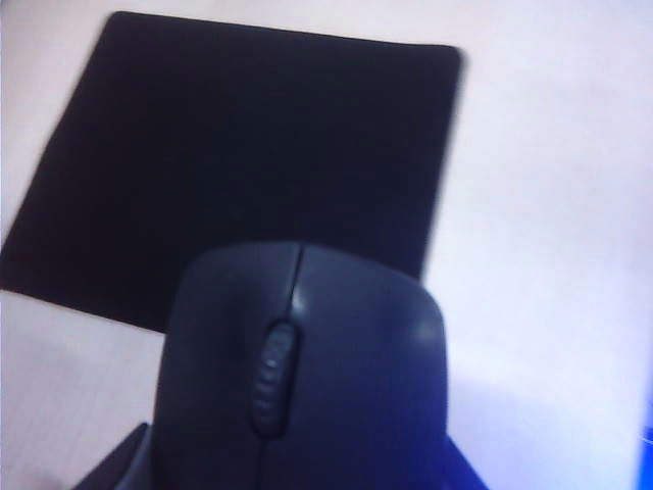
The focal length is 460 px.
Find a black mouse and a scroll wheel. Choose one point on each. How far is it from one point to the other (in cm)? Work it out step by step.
Black mouse: pixel (302, 378), depth: about 7.3 cm
Scroll wheel: pixel (272, 382), depth: about 7.2 cm
Gap across the image: about 0.5 cm
Depth gap = 7.3 - 7.2 = 0.1 cm
Straight-line distance = sqrt(gap across the image^2 + depth gap^2) = sqrt(0.5^2 + 0.1^2) = 0.5 cm
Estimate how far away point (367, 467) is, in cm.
7.1
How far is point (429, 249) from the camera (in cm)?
21.2
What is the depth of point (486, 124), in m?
0.23
